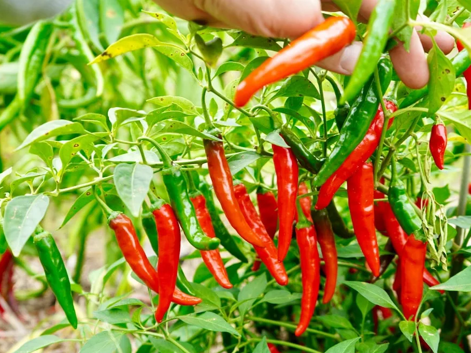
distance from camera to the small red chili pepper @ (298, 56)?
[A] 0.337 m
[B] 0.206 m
A
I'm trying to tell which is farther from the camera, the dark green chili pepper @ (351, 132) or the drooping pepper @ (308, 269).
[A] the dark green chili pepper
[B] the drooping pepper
B
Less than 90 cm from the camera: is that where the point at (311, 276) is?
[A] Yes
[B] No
A
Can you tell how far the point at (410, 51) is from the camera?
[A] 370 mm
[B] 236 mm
A
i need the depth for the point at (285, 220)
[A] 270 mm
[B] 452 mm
B
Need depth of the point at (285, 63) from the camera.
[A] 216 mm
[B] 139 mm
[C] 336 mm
C
